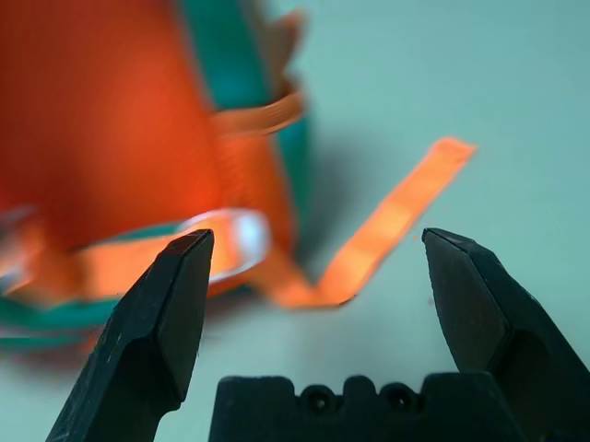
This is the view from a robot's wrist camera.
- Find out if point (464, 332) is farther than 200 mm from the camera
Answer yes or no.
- no
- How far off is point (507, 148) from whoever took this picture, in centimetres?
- About 28.1 cm.
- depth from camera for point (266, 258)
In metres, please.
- About 0.193 m from the camera.
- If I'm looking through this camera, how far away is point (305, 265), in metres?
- Close to 0.247 m.
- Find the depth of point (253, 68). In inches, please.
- It's 6.8 in away.
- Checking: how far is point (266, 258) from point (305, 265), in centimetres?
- The distance is about 5.9 cm.
